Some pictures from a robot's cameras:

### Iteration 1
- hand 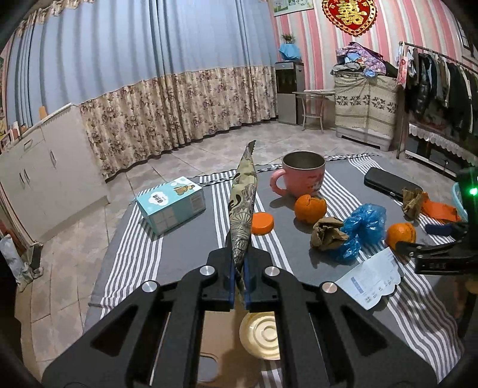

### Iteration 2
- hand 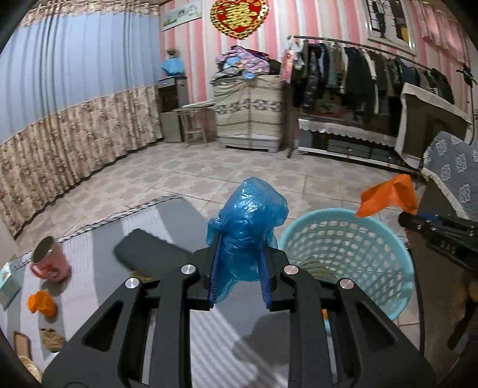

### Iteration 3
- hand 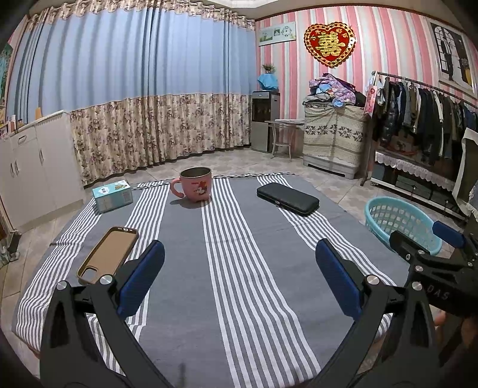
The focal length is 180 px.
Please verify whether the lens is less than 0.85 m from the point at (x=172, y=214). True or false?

True.

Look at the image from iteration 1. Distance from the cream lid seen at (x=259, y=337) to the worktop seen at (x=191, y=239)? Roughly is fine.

~0.18 m

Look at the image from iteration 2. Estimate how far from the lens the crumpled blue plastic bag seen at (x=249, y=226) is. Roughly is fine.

0.10 m or so.

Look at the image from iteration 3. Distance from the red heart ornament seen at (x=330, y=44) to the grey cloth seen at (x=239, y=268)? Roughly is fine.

Best guess: 2.98 m.

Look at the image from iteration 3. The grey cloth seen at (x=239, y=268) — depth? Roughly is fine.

Close to 0.26 m.

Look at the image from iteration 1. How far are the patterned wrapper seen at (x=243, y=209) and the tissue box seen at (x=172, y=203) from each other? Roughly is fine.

Straight line: 0.20 m.

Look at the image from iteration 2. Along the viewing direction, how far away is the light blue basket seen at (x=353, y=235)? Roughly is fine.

Somewhere near 0.33 m.

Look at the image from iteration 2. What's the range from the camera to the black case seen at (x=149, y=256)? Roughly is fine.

The camera is 0.26 m from the black case seen at (x=149, y=256).

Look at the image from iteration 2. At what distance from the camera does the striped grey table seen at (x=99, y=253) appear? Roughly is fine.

Somewhere near 0.27 m.

